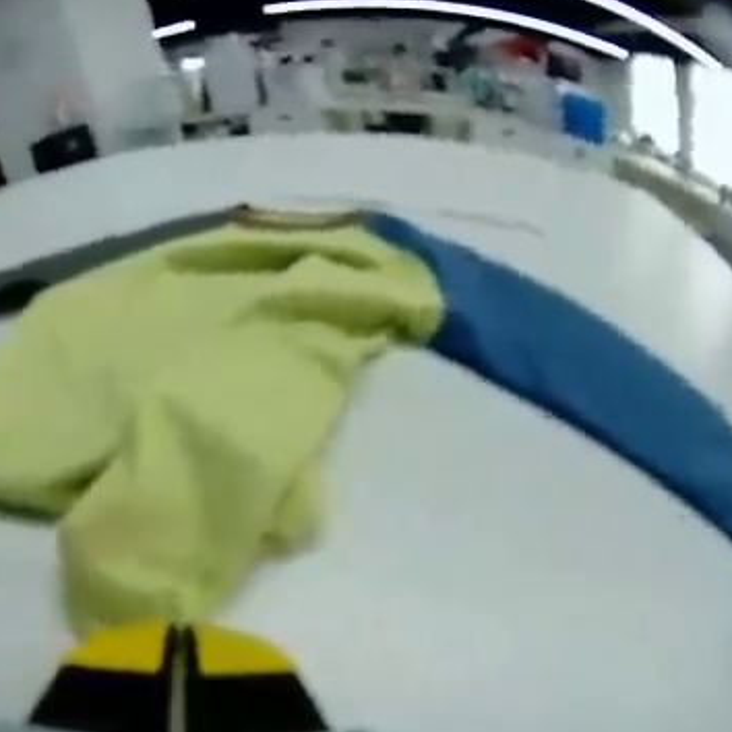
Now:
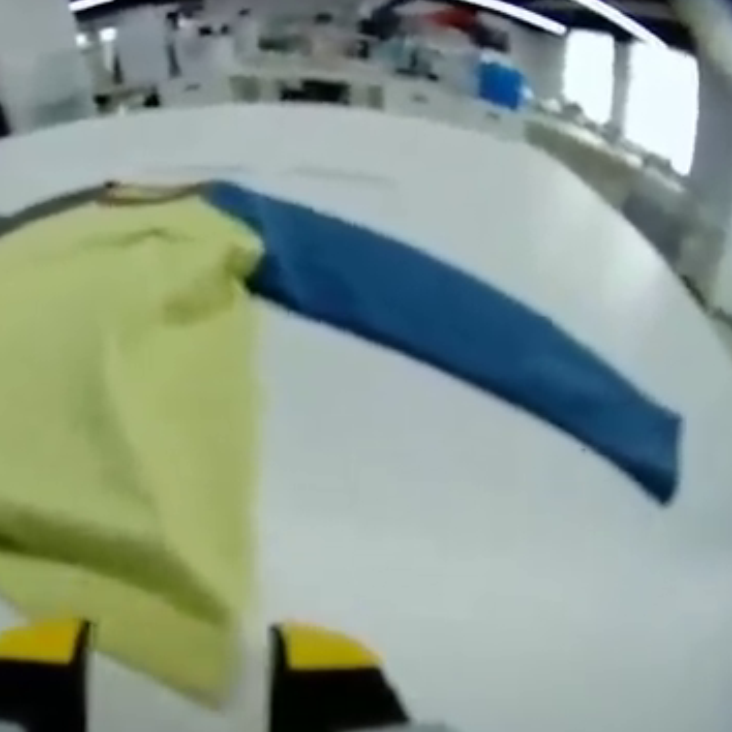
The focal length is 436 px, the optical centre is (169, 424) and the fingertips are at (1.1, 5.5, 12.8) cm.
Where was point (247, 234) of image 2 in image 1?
[419, 269]
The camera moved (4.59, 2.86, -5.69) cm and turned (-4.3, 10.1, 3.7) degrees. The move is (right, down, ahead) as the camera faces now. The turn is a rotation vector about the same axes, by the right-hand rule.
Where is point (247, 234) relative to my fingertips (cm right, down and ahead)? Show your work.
Match in image 1: (419, 269)
Lens distortion: too large to triangulate
Depth: about 30.1 cm
Right of the camera: about 5.8 cm
Down from the camera: about -14.2 cm
Offset = (right, down, depth) - fingertips = (5.8, -14.2, 30.1) - (1.1, 5.5, 12.8) = (4.7, -19.7, 17.3) cm
Between the fingers? no
